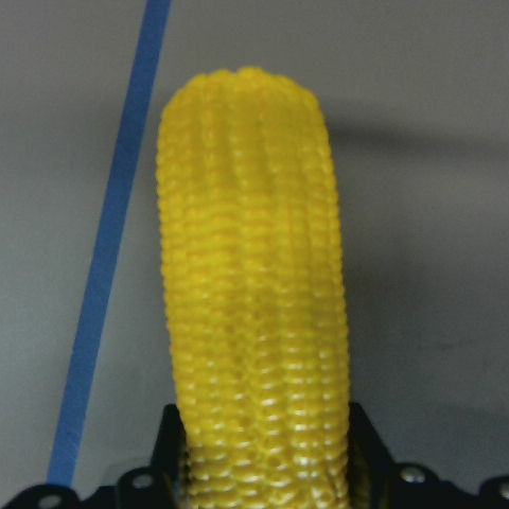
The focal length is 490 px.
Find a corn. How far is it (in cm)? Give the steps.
Position in the image: (256, 313)
Opposite edges: (164, 297), (342, 284)
Span in the image = sqrt((342 - 164)^2 + (297 - 284)^2) = 178 px
True span: about 4.8 cm
Distance from the camera = focal length * true span / span in the image = 490 * 4.8 / 178 = 13.2 cm
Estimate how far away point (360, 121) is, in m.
0.167
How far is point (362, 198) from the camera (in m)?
0.164
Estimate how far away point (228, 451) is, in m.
0.121
